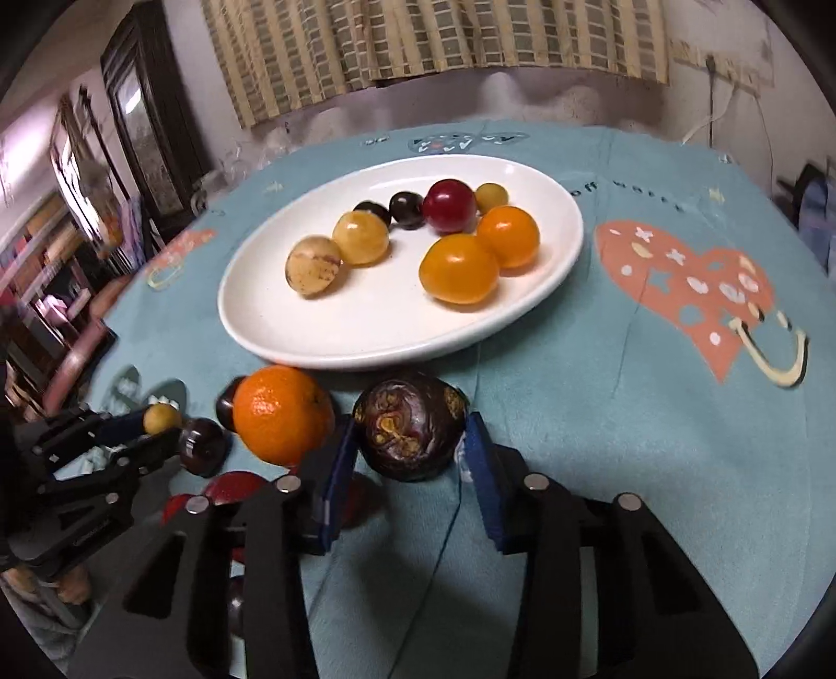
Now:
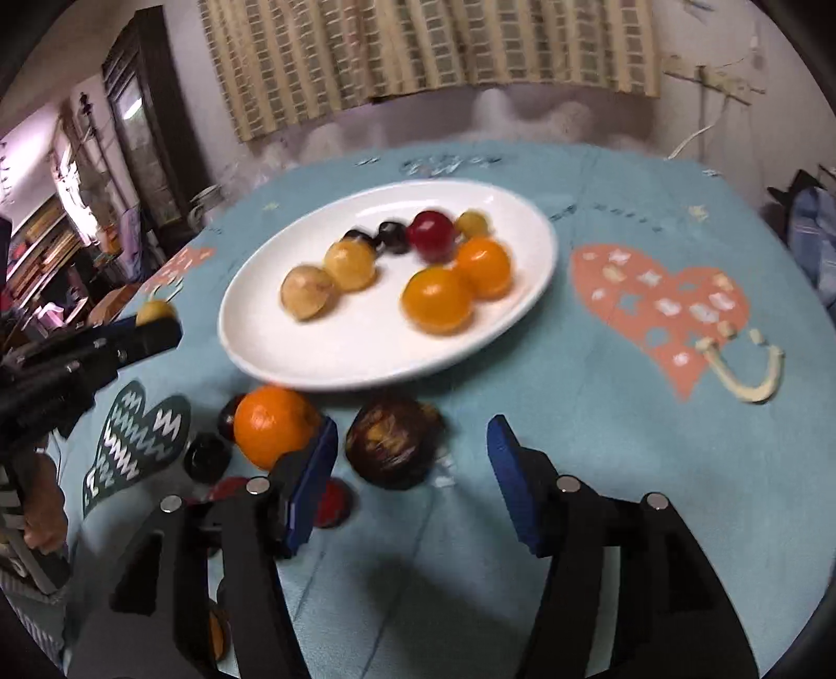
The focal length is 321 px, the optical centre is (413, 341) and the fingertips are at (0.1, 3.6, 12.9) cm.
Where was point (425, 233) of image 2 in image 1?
[444, 203]
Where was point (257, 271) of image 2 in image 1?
[260, 249]
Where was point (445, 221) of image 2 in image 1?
[465, 189]
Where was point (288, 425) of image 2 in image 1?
[295, 409]
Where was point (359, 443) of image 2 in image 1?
[371, 429]
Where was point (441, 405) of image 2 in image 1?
[465, 385]
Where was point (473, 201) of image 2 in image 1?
[491, 173]
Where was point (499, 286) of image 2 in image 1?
[524, 259]
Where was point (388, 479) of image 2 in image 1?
[406, 471]
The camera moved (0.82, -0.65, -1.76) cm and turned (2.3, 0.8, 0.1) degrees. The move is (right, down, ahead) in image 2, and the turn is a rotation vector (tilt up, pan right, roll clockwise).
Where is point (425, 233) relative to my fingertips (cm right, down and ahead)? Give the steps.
Same point in image 1: (444, 203)
Lens distortion: too large to triangulate
Depth by eye ≈ 22.2 cm
Right of the camera ≈ 0.9 cm
Down from the camera ≈ -7.8 cm
Offset = (right, down, depth) − fingertips = (0.9, -7.8, 22.2) − (0.1, 3.6, 12.9) = (0.8, -11.4, 9.3) cm
Would closing now pinch that exact spot? no
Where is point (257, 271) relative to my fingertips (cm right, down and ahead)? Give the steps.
Same point in image 1: (260, 249)
Lens distortion: too large to triangulate
Depth by eye ≈ 26.3 cm
Right of the camera ≈ -14.2 cm
Down from the camera ≈ -6.3 cm
Offset = (right, down, depth) − fingertips = (-14.2, -6.3, 26.3) − (0.1, 3.6, 12.9) = (-14.3, -9.9, 13.4) cm
Would closing now pinch that exact spot? no
